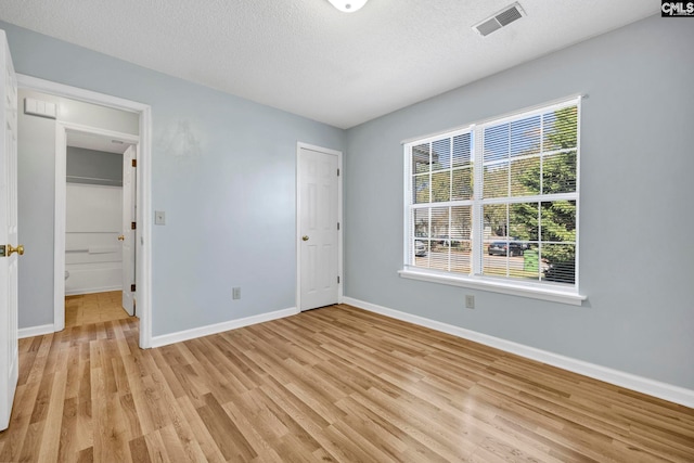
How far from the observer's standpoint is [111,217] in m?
5.40

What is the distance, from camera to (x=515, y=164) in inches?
108

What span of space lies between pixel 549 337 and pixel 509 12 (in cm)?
250

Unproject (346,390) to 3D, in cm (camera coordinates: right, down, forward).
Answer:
(0, 112, 208)

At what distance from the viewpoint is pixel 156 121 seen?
284 cm

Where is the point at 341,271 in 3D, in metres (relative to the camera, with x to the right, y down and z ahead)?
(-0.09, 0.60, 4.45)

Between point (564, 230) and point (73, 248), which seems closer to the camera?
point (564, 230)

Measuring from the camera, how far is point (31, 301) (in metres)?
3.00

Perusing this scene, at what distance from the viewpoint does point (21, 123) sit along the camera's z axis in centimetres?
302

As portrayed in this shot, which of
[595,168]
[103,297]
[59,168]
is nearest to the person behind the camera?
[595,168]

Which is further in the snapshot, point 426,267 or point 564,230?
point 426,267

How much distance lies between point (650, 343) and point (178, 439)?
3.06 m

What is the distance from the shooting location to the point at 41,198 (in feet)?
10.2

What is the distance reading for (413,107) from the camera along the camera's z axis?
3545 mm

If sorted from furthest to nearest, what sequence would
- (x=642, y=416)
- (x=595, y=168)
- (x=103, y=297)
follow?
(x=103, y=297)
(x=595, y=168)
(x=642, y=416)

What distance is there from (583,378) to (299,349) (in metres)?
2.30

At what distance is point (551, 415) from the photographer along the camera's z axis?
1.80 meters

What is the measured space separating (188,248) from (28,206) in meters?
1.69

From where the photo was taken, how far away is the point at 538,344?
8.34 ft

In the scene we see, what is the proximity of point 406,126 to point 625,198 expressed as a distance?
87.9 inches

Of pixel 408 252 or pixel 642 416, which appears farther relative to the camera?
pixel 408 252

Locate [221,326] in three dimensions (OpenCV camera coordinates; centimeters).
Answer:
(-137, 104, 324)

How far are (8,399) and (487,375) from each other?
3.06 meters
